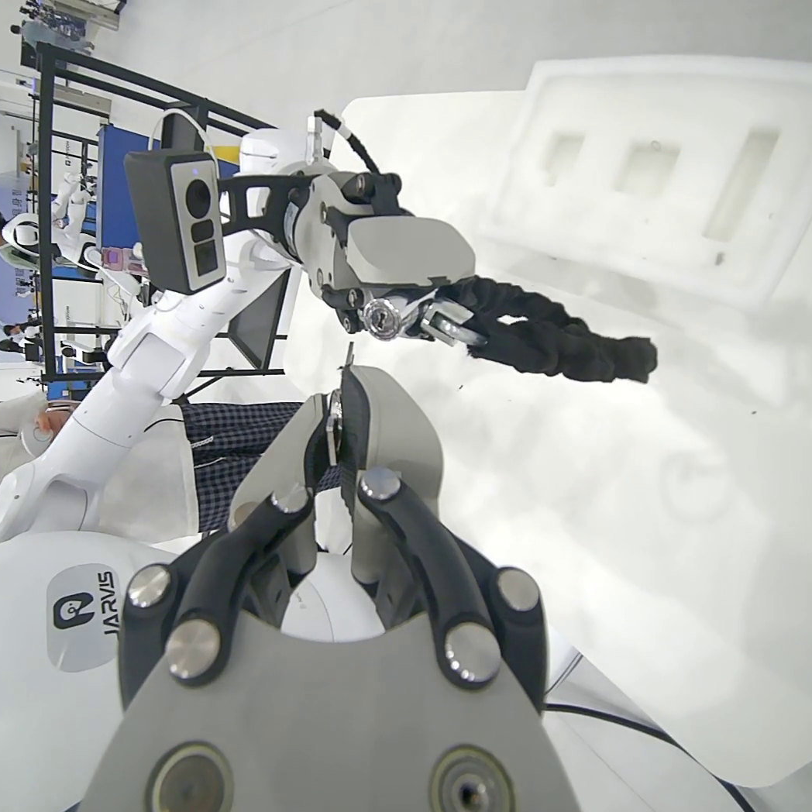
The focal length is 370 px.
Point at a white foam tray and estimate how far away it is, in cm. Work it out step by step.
Position in the image: (679, 163)
Edge pixels: (647, 267), (704, 58)
Span in pixels = √((704 − 647)² + (267 − 58)²) = 217 px
Real span ≈ 19.3 cm
Distance from the camera = focal length × real span / span in pixels = 370 × 19.3 / 217 = 32.9 cm
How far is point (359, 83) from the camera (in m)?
1.508
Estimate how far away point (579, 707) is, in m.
0.975
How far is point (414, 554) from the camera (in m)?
0.071
